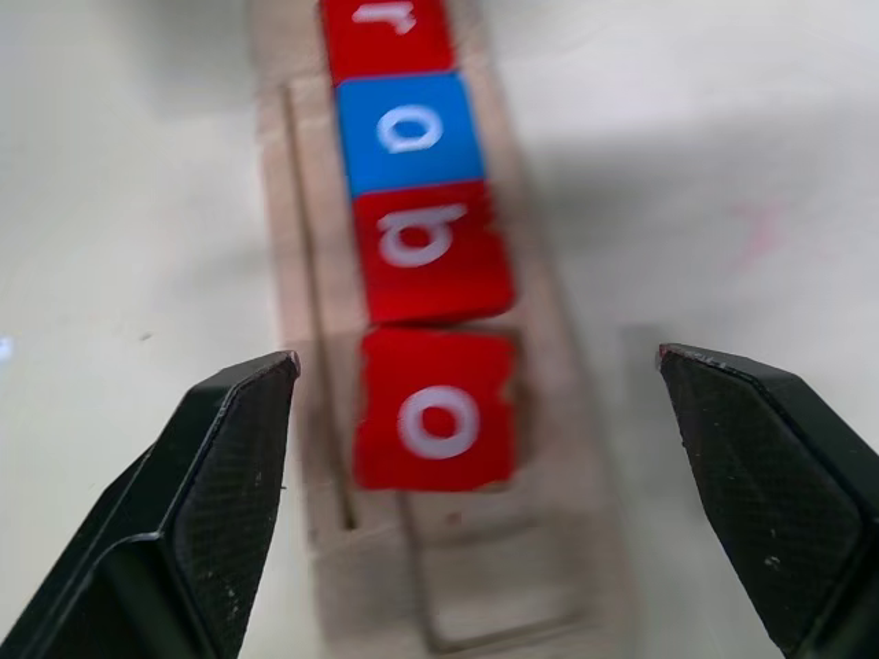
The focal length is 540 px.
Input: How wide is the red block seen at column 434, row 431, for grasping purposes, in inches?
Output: 1.1 inches
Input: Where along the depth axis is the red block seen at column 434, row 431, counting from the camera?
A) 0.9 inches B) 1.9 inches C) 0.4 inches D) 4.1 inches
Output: D
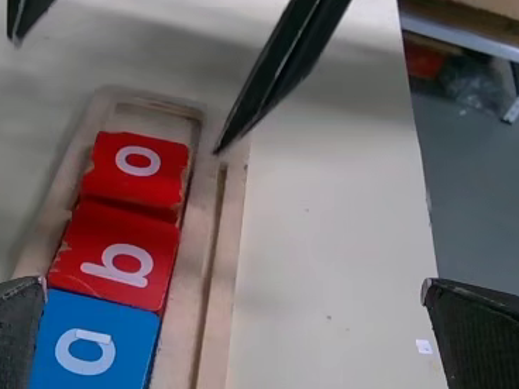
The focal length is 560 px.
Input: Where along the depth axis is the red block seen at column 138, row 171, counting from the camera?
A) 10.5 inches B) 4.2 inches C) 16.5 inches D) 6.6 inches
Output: D
